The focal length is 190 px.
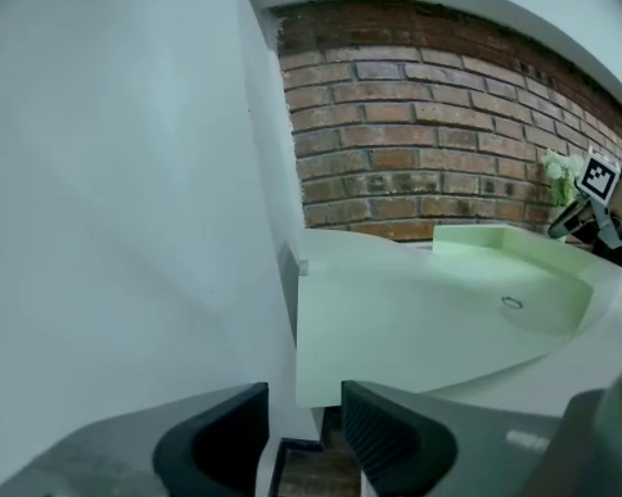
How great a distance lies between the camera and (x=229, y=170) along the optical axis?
265 millimetres

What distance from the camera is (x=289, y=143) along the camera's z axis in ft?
1.49

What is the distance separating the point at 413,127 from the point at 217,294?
55.3 centimetres

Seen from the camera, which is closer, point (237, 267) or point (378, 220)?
point (237, 267)

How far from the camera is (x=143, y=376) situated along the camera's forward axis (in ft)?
0.43

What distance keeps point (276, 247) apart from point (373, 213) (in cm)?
27.5

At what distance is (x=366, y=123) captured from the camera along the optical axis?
44.1 centimetres

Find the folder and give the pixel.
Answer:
(453,311)

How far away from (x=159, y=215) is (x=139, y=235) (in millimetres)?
33

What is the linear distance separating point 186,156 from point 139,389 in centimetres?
27.1

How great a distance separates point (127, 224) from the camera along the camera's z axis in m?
0.15

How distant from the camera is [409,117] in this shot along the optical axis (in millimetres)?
423

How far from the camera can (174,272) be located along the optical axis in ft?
0.63

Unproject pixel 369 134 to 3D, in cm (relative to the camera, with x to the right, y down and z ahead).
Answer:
(14.0, -28.0, 44.7)

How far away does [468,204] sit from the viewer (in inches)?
17.78

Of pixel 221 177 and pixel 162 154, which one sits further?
pixel 221 177

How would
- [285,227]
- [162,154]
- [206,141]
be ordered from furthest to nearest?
[285,227], [206,141], [162,154]

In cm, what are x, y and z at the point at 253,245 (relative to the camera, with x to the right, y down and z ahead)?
(-9.1, -0.6, 30.4)
